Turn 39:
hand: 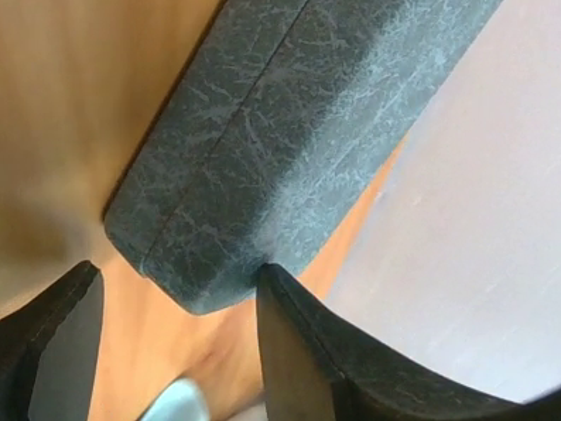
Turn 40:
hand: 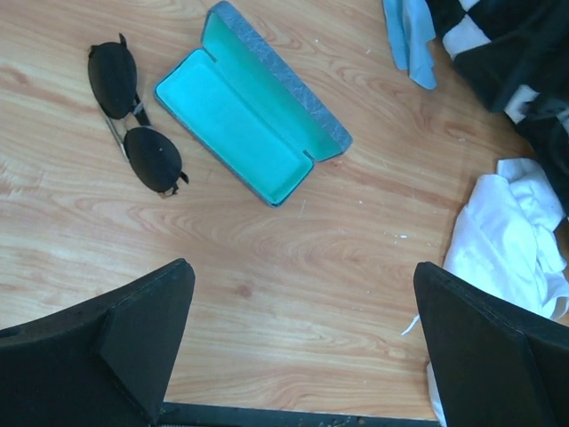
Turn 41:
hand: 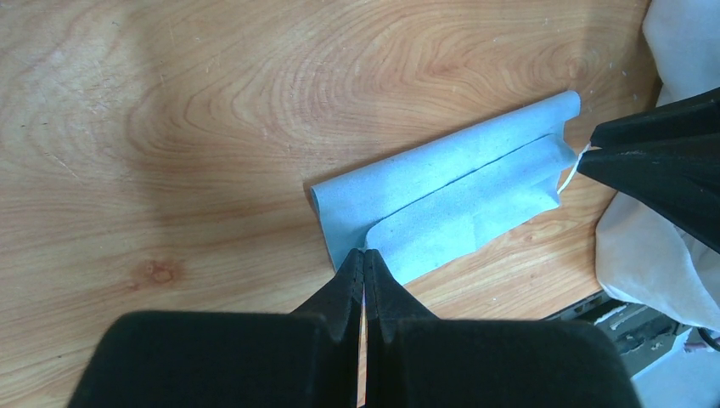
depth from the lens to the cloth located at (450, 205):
16.8 cm
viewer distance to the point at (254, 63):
11.2 cm
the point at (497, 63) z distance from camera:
15.3 cm
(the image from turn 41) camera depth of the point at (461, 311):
20.9 cm
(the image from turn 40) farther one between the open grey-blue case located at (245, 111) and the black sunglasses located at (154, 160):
the open grey-blue case
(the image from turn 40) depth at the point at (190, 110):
37.5 cm
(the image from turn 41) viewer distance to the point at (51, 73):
9.2 cm
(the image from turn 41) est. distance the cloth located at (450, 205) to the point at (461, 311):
7.4 cm
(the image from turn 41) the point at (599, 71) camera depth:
18.4 cm
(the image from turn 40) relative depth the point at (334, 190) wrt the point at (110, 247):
7.0 cm
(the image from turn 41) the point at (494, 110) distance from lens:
16.3 cm
